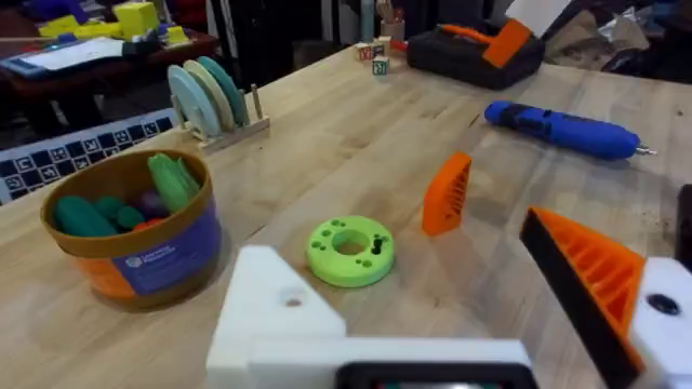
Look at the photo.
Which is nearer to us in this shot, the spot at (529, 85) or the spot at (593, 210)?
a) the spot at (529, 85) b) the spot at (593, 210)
b
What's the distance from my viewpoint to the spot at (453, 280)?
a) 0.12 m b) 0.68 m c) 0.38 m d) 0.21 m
c
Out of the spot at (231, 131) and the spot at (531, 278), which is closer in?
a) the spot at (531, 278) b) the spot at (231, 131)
a
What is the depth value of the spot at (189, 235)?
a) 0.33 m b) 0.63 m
a
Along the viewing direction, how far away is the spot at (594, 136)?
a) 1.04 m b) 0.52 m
b
